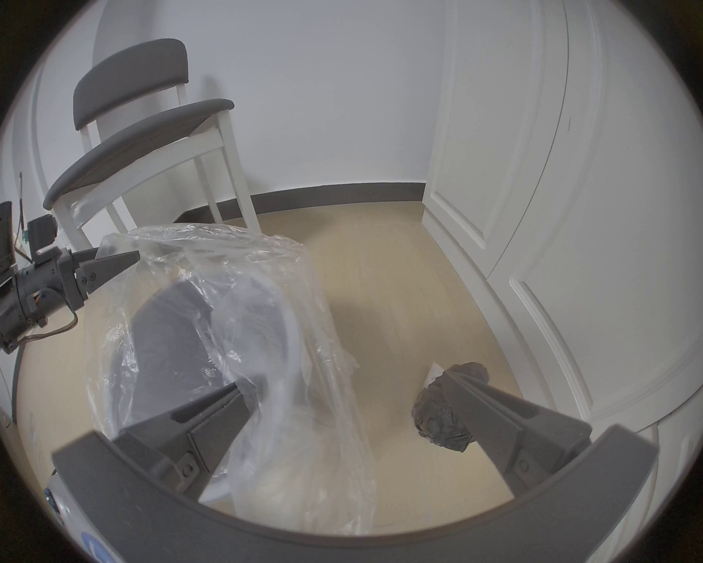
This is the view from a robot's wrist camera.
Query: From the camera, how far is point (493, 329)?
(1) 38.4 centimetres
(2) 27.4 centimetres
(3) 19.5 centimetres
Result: (1) 38.4 centimetres
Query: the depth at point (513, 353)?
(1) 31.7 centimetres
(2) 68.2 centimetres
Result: (1) 31.7 centimetres
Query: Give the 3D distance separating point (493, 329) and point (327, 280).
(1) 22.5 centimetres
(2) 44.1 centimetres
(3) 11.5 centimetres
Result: (2) 44.1 centimetres
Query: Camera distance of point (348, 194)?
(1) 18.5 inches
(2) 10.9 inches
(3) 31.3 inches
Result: (3) 31.3 inches
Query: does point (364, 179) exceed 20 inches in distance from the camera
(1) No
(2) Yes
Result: (2) Yes
